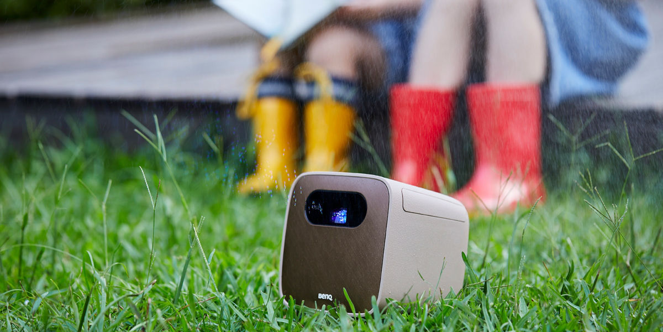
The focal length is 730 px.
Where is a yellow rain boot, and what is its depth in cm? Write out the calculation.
Position in the image: (271, 125)
Edge pixels: (269, 40), (272, 189)
Apparent span = √((272 − 269)² + (189 − 40)²) = 149 px
Physical span ≈ 31.9 cm
Distance = focal length × physical span / apparent span = 730 × 31.9 / 149 = 156.3 cm
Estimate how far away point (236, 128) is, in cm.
193.1
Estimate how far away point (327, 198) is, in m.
0.802
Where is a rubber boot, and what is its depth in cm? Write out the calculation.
Position in the image: (504, 148)
Edge pixels: (500, 212), (507, 86)
Apparent span = √((507 − 500)² + (212 − 86)²) = 126 px
Physical span ≈ 23.5 cm
Distance = focal length × physical span / apparent span = 730 × 23.5 / 126 = 136.2 cm
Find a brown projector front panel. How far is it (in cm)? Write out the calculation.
Position in the image: (334, 247)
Edge pixels: (318, 306), (352, 176)
Apparent span = √((352 − 318)² + (306 − 176)²) = 134 px
Physical span ≈ 14.7 cm
Distance = focal length × physical span / apparent span = 730 × 14.7 / 134 = 80.1 cm
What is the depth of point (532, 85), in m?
1.335
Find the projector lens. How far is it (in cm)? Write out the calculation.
Position in the image: (335, 208)
Edge pixels: (304, 207), (366, 209)
Apparent span = √((366 − 304)² + (209 − 207)²) = 62 px
Physical span ≈ 6.8 cm
Distance = focal length × physical span / apparent span = 730 × 6.8 / 62 = 80.1 cm
